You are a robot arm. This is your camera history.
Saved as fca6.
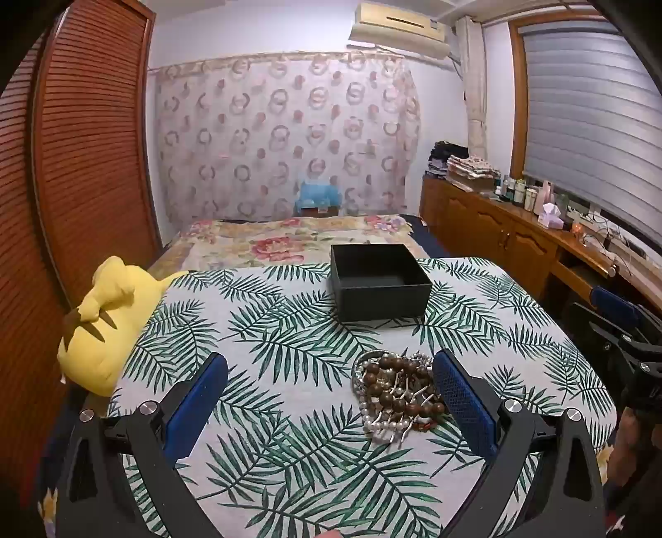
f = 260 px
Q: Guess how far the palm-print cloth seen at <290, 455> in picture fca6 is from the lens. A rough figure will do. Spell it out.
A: nineteen centimetres
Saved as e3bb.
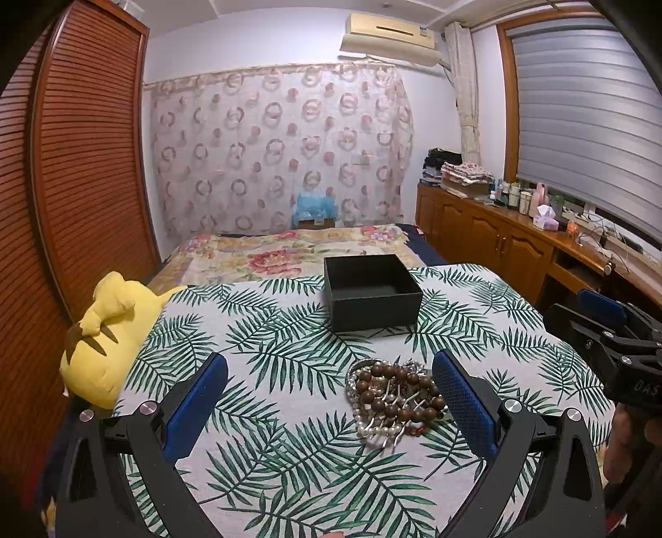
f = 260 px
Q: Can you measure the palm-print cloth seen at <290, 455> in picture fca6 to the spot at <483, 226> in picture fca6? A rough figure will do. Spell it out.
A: one hundred seventy-five centimetres
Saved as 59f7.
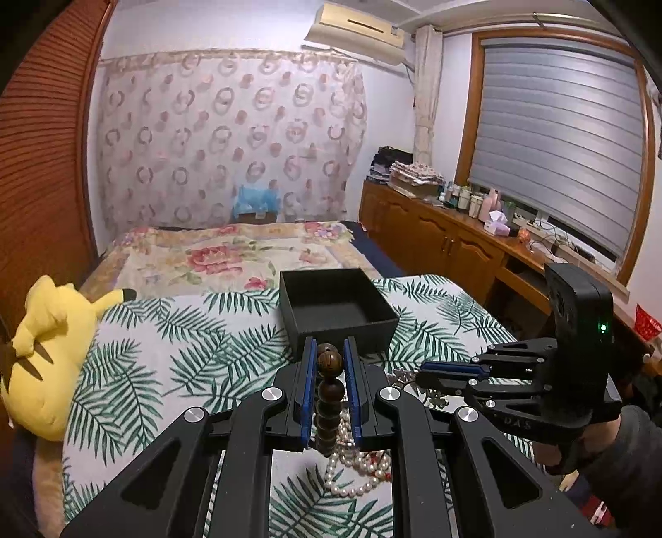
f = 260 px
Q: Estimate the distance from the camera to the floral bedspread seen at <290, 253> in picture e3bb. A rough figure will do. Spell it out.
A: one hundred thirty-two centimetres
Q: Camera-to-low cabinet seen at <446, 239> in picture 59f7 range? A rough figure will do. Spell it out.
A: one hundred forty-eight centimetres
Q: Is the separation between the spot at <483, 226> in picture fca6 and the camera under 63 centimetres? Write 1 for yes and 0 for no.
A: 0
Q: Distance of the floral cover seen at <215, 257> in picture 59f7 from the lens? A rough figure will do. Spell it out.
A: one hundred nine centimetres
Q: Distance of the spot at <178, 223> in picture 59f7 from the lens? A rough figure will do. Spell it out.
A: one hundred eighty-one centimetres
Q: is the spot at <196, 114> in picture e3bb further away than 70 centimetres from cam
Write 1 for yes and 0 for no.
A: 1
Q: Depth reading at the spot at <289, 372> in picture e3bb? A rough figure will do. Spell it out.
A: twenty-nine centimetres
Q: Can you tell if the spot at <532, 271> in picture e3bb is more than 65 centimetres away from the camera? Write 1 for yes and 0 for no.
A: 1
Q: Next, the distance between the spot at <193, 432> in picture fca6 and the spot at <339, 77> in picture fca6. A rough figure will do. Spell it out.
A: two hundred thirty-three centimetres
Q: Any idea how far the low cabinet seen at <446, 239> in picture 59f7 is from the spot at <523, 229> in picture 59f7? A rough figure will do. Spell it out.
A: fifty-four centimetres
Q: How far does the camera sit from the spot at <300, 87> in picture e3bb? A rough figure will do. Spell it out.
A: one hundred sixty-five centimetres
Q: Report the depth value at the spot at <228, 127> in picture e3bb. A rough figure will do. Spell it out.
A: one hundred seventy centimetres
